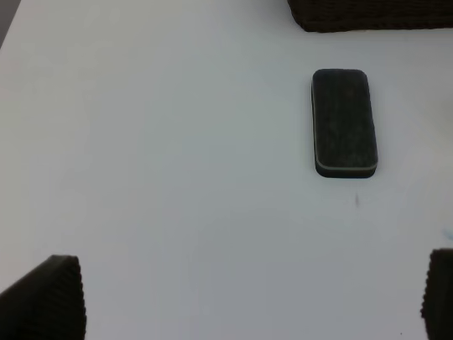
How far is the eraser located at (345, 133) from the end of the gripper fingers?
0.321 m.
